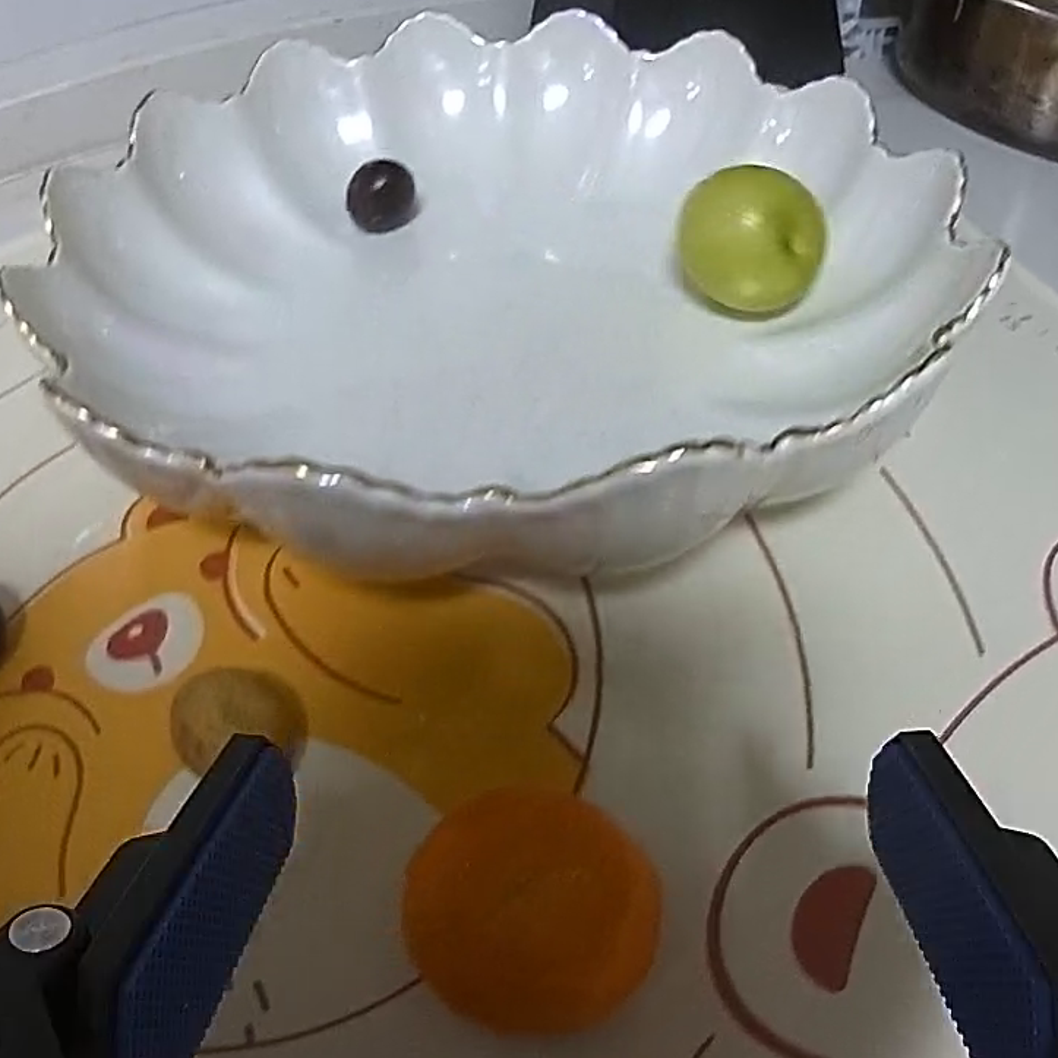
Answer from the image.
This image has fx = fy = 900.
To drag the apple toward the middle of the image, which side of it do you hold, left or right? left
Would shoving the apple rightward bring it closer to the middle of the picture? no
